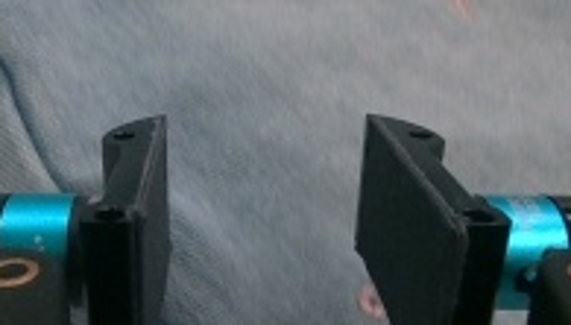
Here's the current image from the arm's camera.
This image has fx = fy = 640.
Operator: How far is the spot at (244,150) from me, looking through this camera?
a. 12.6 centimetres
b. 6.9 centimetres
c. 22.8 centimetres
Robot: a.
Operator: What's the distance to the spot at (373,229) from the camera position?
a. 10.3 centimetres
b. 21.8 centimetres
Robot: a.
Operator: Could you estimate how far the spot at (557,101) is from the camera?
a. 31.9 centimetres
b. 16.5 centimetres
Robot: b.
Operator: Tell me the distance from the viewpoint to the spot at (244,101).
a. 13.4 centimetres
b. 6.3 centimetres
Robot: a.
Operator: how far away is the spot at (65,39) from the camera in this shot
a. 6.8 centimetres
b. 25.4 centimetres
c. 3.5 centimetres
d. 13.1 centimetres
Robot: d.
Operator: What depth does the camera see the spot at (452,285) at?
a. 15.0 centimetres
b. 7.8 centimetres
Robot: b.
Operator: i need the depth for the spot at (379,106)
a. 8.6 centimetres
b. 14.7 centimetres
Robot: b.
